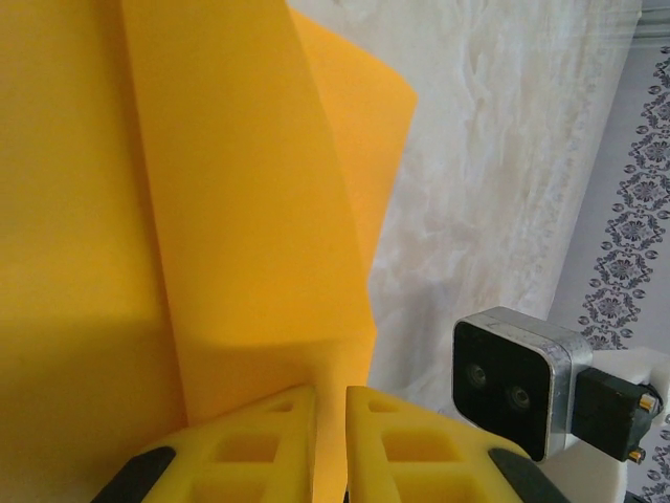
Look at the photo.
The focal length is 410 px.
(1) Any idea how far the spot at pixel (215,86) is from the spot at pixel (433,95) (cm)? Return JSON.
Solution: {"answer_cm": 8.8}
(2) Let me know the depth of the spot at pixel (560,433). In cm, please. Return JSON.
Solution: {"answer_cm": 13.5}
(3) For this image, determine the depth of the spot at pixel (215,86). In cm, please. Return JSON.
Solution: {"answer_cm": 6.2}
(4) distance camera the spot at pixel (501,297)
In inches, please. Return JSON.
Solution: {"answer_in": 11.6}
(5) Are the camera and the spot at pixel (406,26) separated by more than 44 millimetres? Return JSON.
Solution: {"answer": true}
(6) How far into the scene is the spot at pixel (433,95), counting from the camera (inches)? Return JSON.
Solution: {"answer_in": 5.1}
